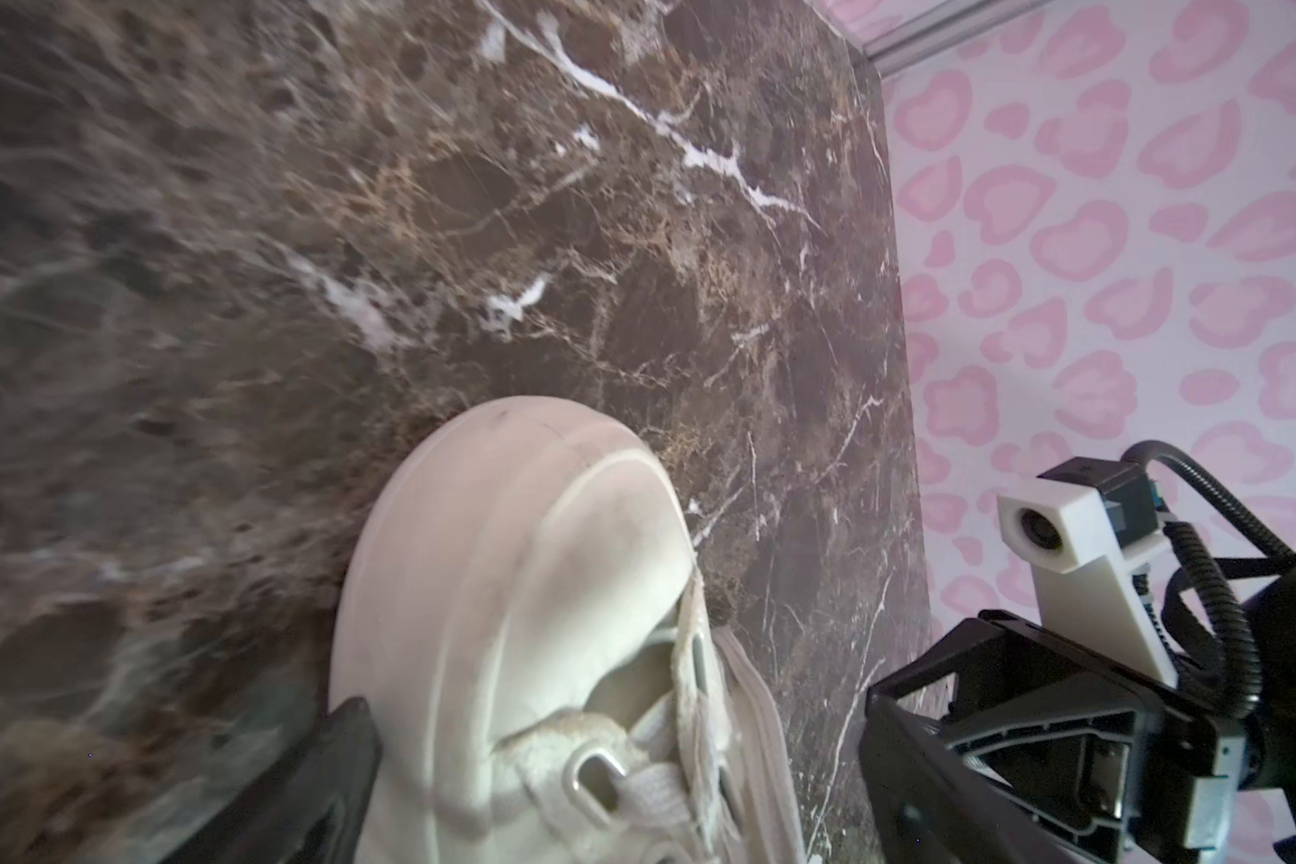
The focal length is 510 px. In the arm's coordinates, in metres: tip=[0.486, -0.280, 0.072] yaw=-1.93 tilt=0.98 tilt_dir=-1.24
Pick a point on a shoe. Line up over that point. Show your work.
Shoe: pixel (584, 760)
Where the gripper would land: (561, 712)
Gap right in the picture ≈ 0.002 m
Gap up in the picture ≈ -0.008 m
Picture right, in the arm's axes = (cos(yaw), sin(yaw)) = (cos(-1.93), sin(-1.93)) = (-0.352, -0.936)
Picture up, in the arm's axes = (-sin(yaw), cos(yaw)) = (0.936, -0.352)
Move = gap right × picture right + gap up × picture up = 0.002 × (-0.352, -0.936) + (-0.008) × (0.936, -0.352) = (-0.008, 0.001) m
New position = tip + move = (0.486, -0.280) + (-0.008, 0.001) = (0.478, -0.279) m
Length of the move = √((-0.008)² + 0.001²) = 0.008 m
Lined up to begin with (within 0.02 m)? 0.008 < 0.02, so yes
